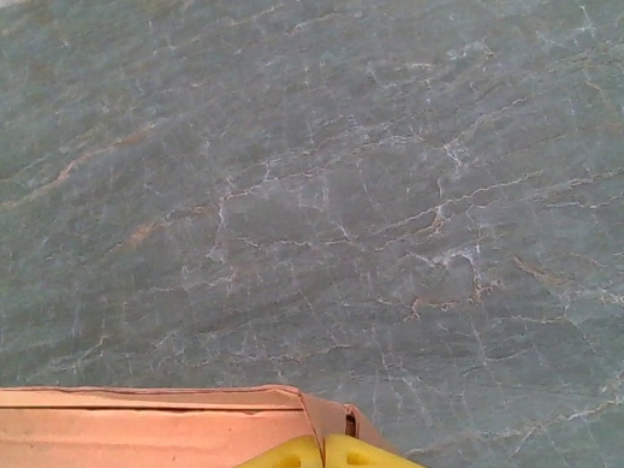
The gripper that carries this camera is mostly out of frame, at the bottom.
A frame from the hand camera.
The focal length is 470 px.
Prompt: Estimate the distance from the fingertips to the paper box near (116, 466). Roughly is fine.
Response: Distance from the claw tips to the paper box near (116, 466) is estimated at 0.07 m.

